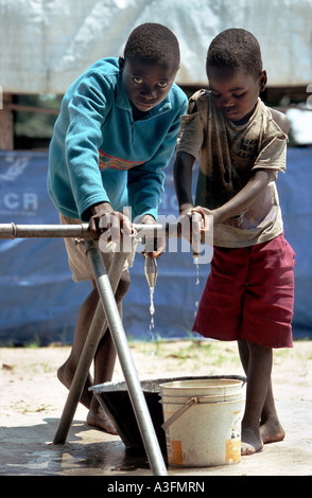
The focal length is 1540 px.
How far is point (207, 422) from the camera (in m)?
5.22
